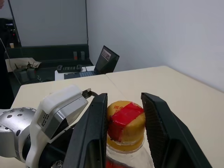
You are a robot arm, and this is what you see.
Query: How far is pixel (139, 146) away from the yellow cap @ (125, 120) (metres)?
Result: Somewhere around 0.024 metres.
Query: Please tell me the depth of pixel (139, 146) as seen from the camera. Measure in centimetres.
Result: Estimated at 9.2 centimetres.
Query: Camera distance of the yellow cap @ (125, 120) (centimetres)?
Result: Around 8.3 centimetres.
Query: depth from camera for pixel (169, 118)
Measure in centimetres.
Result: Approximately 6.7 centimetres.
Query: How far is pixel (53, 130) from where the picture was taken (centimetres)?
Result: Depth: 11.9 centimetres.
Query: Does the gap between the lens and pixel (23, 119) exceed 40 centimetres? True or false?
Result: false
